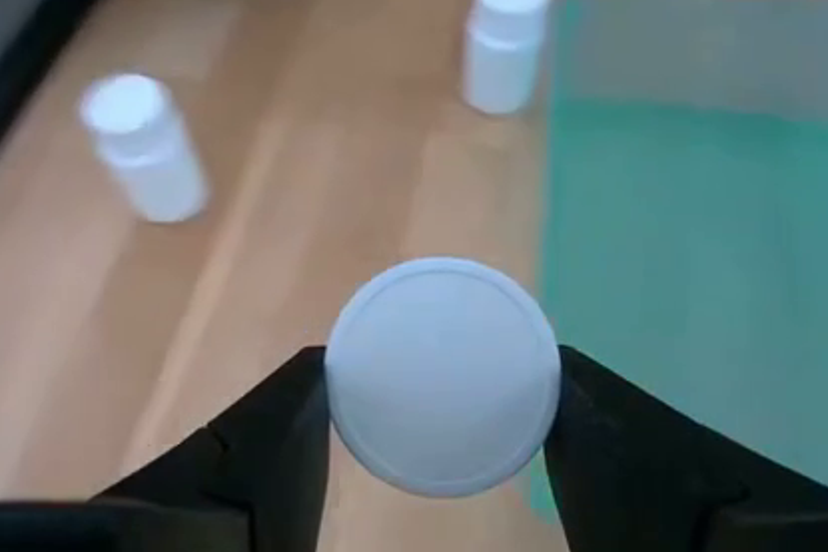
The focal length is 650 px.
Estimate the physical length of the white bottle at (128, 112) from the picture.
Approximately 8 cm
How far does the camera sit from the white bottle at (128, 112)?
Approximately 29 cm
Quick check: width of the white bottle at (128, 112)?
Approximately 4 cm
